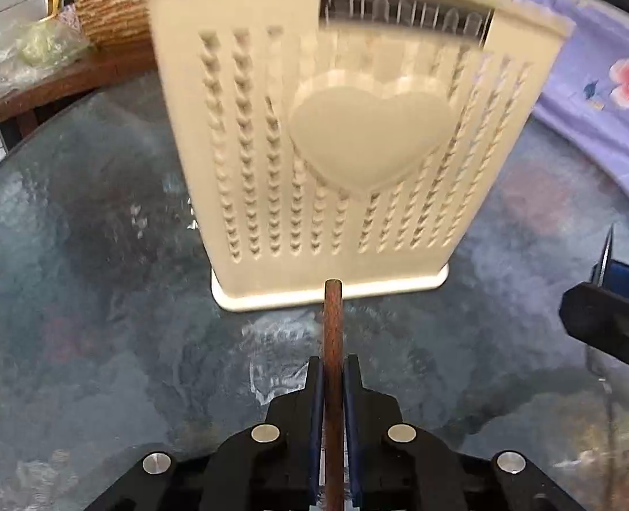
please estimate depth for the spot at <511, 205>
About 26.2 centimeters.

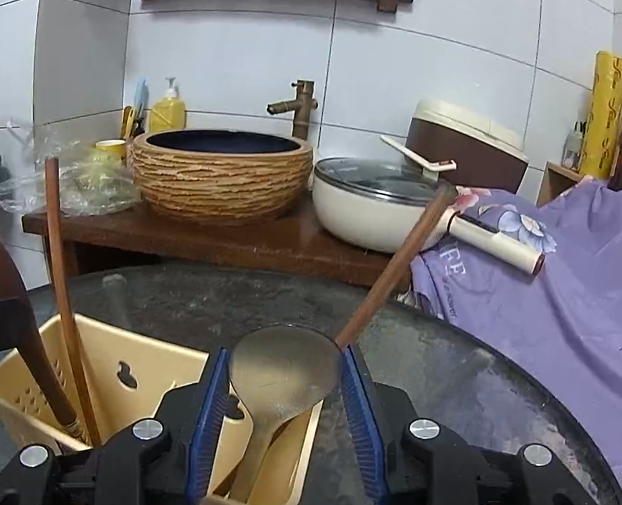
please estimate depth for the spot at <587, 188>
About 78.0 centimeters.

